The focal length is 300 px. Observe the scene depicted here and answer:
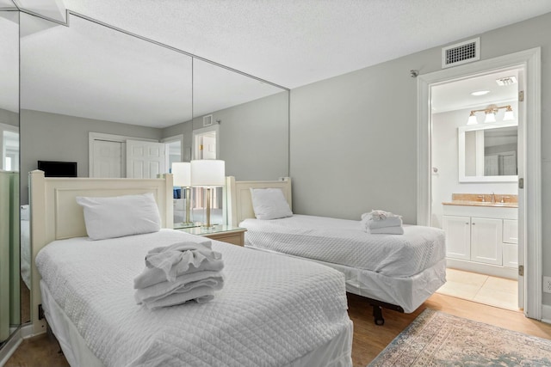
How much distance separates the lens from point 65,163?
232 cm

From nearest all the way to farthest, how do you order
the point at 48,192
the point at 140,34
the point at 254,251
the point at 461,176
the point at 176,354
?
the point at 176,354 < the point at 254,251 < the point at 48,192 < the point at 140,34 < the point at 461,176

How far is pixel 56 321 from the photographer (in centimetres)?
163

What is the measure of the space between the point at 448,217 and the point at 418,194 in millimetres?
1224

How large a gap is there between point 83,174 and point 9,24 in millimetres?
1096

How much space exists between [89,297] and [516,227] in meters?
4.20

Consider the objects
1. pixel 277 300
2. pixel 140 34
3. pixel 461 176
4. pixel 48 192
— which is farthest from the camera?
pixel 461 176

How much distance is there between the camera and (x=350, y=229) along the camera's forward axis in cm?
278

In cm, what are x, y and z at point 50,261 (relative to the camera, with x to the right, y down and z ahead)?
(-135, 47, 178)

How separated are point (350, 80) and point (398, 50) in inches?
26.4

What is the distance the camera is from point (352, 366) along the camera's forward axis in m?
1.64

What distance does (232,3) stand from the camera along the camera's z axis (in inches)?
87.9

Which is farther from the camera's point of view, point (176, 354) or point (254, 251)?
point (254, 251)

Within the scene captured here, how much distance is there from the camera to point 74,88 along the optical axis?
241 cm

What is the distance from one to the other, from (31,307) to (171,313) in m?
1.78

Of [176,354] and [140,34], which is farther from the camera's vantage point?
[140,34]

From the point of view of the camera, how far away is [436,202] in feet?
15.4

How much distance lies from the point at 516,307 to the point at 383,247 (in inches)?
58.6

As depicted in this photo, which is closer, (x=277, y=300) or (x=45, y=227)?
(x=277, y=300)

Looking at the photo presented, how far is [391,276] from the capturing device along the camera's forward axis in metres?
2.25

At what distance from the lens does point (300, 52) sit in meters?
3.10

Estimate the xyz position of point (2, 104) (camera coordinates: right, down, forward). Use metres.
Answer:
(-1.73, -0.50, 1.88)

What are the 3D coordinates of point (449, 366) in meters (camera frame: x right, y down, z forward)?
(1.05, 1.10, 1.78)
